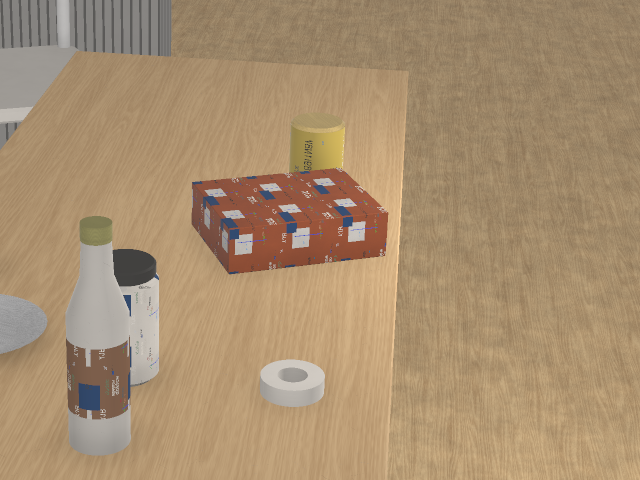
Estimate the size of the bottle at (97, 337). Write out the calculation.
Real span ≈ 23.6 cm
Opposite edges: (96, 216), (99, 455)
Span in the image = √((99 − 96)² + (455 − 216)²) = 239 px
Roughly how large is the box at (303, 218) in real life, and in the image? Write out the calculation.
Real span ≈ 25.2 cm
Opposite edges: (195, 229), (386, 211)
Span in the image = √((386 − 195)² + (229 − 211)²) = 192 px
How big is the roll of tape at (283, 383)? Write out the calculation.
Real span ≈ 6.6 cm
Opposite edges: (260, 383), (324, 383)
Span in the image = 324 − 260 = 64 px
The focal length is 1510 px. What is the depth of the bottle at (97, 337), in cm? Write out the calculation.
Distance = focal length × real span ÷ span in the image = 1510 × 23.6 ÷ 239 = 149.1 cm
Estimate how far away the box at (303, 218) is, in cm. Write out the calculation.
Distance = focal length × real span ÷ span in the image = 1510 × 25.2 ÷ 192 = 198.2 cm
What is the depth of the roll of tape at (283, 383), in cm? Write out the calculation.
Distance = focal length × real span ÷ span in the image = 1510 × 6.6 ÷ 64 = 155.7 cm
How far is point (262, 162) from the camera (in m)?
2.199
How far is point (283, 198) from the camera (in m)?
1.912
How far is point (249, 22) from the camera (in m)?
5.320
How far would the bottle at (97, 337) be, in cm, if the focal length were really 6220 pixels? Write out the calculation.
Distance = focal length × real span ÷ span in the image = 6220 × 23.6 ÷ 239 = 614.2 cm
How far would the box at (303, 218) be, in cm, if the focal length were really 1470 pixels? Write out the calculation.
Distance = focal length × real span ÷ span in the image = 1470 × 25.2 ÷ 192 = 192.9 cm
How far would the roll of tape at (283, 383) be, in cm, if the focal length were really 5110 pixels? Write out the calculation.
Distance = focal length × real span ÷ span in the image = 5110 × 6.6 ÷ 64 = 527.0 cm
